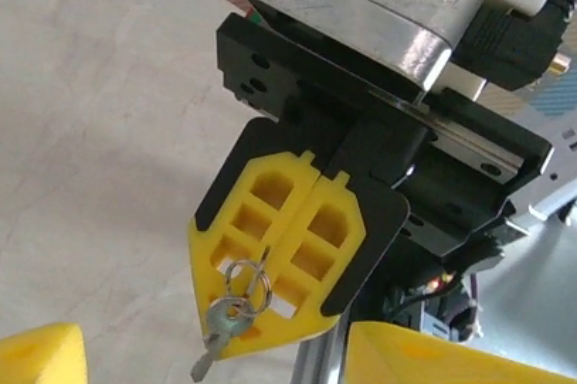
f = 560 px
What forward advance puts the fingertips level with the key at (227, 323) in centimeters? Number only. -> 4.9
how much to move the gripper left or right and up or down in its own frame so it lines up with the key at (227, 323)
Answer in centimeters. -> right 0.4, then down 4.1
